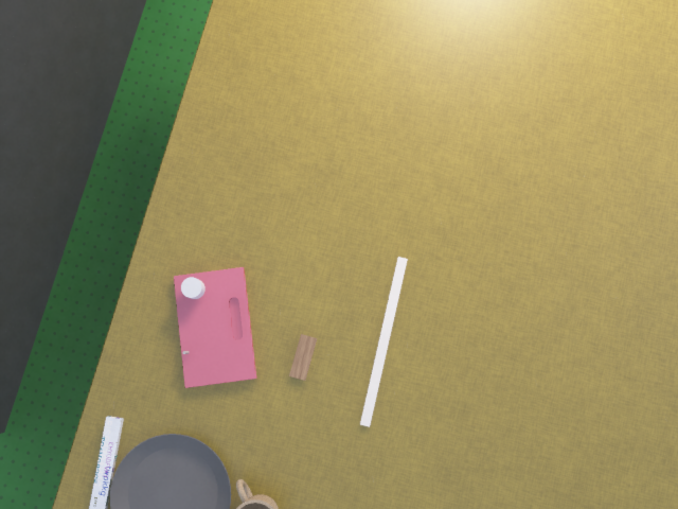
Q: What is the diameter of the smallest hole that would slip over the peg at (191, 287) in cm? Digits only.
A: 3.2
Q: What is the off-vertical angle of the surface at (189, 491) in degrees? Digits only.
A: 90
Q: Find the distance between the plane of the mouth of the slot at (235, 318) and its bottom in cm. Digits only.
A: 0.7
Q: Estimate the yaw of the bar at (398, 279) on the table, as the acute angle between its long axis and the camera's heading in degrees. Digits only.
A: 10
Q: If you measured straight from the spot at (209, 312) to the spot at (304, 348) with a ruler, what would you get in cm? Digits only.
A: 16.3
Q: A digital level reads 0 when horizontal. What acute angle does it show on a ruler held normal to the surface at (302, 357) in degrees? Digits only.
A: 90
